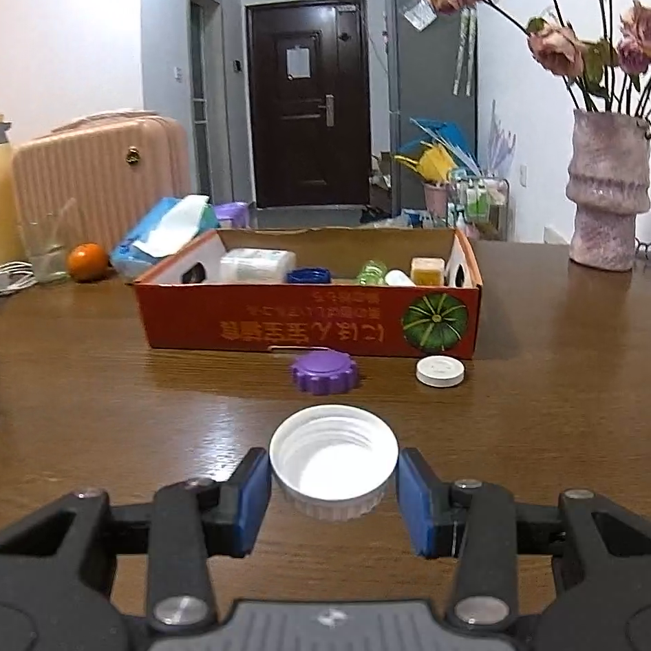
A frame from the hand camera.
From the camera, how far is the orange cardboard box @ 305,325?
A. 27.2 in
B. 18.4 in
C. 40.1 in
B
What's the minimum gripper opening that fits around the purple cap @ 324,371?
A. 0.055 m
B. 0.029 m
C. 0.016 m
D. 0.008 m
A
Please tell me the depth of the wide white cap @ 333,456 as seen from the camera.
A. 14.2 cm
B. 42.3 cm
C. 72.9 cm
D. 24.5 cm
A
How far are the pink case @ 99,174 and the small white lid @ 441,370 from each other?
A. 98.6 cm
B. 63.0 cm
B
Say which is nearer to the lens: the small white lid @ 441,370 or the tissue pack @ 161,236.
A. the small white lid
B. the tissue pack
A
